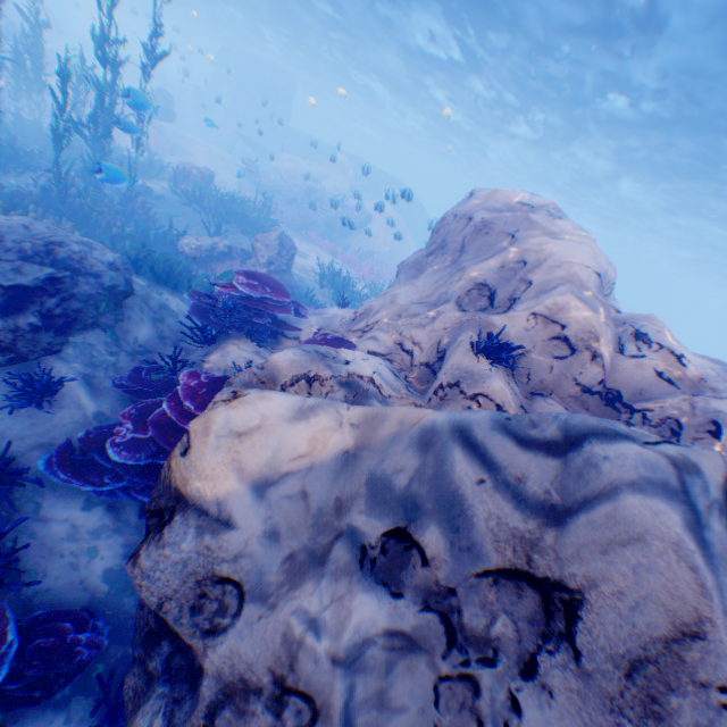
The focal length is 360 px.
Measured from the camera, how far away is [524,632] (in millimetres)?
2301

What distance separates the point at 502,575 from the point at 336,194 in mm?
27097

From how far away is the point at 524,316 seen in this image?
508 centimetres

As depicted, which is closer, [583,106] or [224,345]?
[224,345]

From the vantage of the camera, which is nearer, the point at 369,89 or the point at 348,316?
the point at 348,316

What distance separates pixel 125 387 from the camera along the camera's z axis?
16.1 ft

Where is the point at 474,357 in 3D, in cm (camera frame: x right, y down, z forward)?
(141, -8, 461)

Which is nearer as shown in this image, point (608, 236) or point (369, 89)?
point (369, 89)

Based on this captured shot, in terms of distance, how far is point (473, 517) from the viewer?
8.16 feet

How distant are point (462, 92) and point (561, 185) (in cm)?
1715

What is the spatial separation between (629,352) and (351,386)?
12.1 ft

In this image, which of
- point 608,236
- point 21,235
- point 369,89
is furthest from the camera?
point 608,236

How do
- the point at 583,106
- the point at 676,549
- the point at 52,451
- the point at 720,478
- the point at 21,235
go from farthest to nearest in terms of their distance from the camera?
the point at 583,106 → the point at 21,235 → the point at 52,451 → the point at 720,478 → the point at 676,549

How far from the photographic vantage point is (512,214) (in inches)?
272

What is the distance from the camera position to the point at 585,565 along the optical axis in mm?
2223

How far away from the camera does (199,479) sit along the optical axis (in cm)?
277

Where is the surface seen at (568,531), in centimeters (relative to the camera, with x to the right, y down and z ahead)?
(132, 108, 234)

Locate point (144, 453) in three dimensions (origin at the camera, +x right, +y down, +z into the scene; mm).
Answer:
(-2392, 988, 3977)

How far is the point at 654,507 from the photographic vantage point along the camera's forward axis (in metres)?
2.19

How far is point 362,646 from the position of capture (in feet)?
7.68

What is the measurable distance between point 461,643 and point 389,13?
27.1 meters

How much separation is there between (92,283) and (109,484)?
3201 mm

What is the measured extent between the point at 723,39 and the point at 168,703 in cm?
1983
